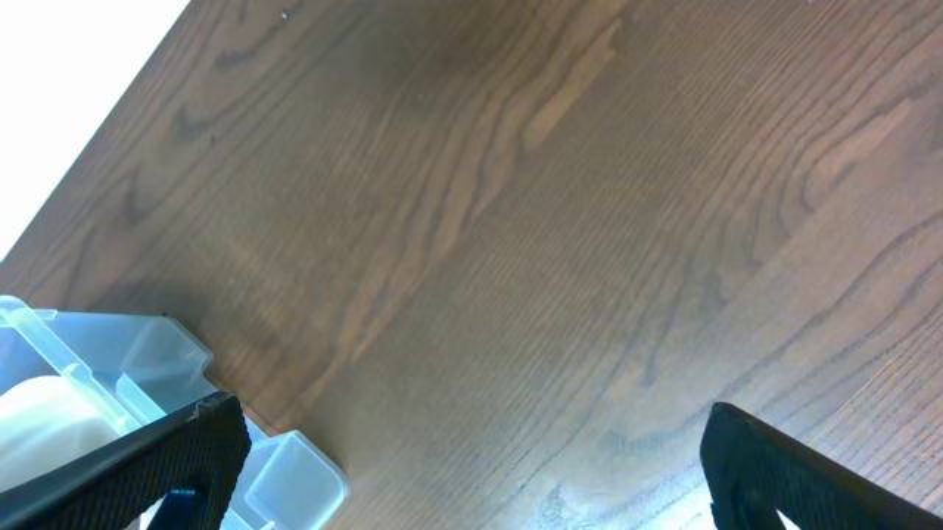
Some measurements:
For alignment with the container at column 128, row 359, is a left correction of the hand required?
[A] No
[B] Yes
B
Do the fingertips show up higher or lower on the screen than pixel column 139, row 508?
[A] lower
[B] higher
B
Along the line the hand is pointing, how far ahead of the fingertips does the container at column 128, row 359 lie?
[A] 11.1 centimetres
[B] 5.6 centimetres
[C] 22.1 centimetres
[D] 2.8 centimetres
C
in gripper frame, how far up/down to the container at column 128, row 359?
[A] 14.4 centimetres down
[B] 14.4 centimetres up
A
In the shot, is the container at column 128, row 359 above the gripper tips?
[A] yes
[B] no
A
